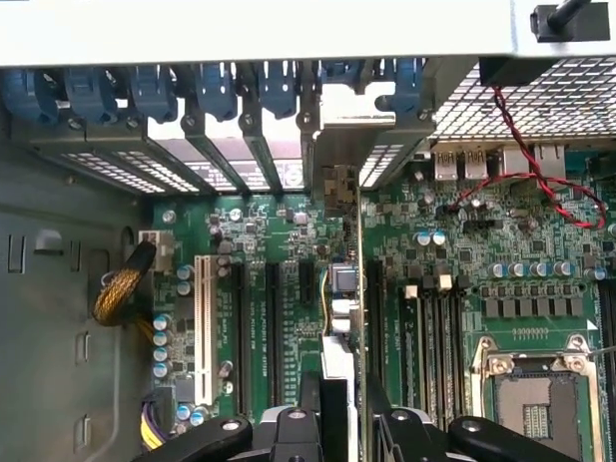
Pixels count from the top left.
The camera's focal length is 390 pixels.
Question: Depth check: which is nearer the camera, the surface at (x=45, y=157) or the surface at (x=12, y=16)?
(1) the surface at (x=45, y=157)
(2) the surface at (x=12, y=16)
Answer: 2

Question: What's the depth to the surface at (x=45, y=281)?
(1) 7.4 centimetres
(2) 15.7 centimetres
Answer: 2

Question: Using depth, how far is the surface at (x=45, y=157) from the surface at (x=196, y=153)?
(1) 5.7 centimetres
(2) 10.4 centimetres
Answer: 1

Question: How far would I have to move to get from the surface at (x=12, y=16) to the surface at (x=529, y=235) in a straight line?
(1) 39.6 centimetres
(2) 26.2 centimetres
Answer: 2

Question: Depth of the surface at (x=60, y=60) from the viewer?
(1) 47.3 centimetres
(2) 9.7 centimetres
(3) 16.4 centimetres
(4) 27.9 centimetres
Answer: 2

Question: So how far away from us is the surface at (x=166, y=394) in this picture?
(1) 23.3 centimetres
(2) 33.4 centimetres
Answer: 1

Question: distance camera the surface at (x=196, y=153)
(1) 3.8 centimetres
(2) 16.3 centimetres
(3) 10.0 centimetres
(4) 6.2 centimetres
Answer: 2

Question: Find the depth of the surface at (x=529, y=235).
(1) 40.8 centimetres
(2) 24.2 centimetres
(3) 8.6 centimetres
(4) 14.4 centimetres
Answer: 2

